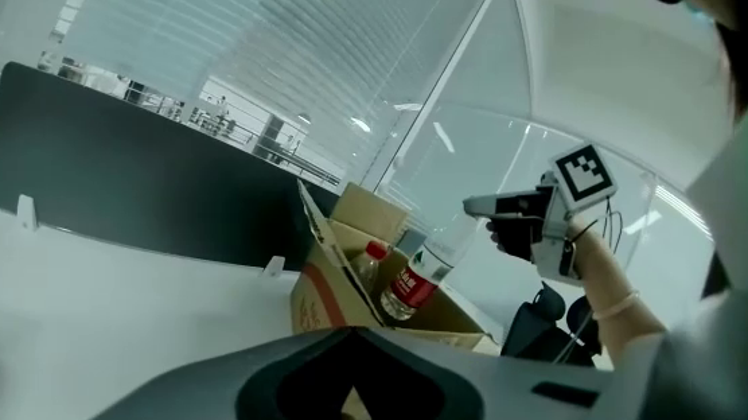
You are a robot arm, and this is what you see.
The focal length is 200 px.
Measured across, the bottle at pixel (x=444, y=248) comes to 53 mm.
